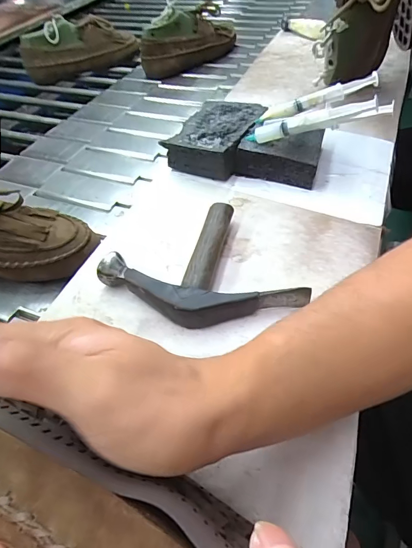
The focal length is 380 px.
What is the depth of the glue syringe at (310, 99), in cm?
43.9
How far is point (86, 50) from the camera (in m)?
0.80
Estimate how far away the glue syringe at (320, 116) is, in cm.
39.1
